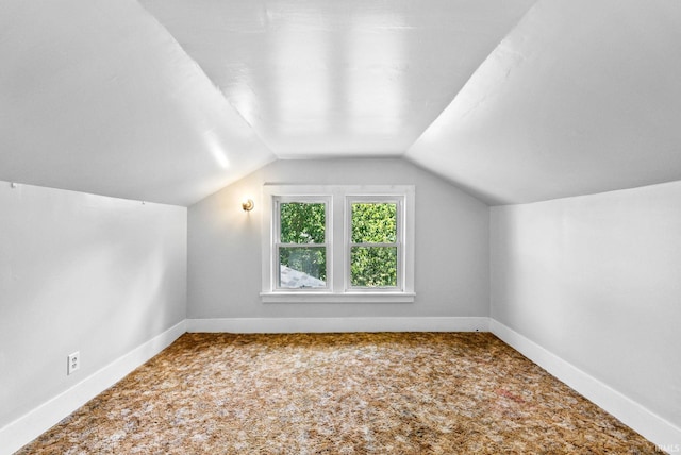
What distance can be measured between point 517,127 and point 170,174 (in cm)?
266

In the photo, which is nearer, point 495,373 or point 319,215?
point 495,373

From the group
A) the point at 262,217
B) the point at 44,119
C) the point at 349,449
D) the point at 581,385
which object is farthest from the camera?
the point at 262,217

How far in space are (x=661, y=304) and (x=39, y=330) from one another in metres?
3.71

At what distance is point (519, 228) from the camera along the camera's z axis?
153 inches

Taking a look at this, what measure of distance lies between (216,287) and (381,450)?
293 cm

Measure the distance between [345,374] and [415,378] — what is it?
23.3 inches

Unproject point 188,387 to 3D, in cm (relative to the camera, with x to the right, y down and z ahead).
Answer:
(-121, 128, 306)

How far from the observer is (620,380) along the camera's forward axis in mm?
2512

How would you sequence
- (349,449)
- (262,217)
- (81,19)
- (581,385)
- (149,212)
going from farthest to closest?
(262,217), (149,212), (581,385), (349,449), (81,19)

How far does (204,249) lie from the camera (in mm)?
4535

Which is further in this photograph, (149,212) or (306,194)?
(306,194)

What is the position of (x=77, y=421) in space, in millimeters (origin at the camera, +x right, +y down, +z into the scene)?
(-1715, 1264, 2504)

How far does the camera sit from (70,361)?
2.62 metres

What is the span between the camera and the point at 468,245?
456cm

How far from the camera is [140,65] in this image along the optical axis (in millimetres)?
1719

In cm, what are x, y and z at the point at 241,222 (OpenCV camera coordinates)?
(-118, -6, 455)

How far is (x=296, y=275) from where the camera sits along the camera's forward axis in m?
4.71

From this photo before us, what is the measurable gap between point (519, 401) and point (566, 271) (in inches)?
43.5

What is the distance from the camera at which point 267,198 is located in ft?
14.9

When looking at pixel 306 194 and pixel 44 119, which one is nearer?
pixel 44 119

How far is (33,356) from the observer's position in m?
2.31

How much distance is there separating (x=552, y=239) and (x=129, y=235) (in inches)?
144
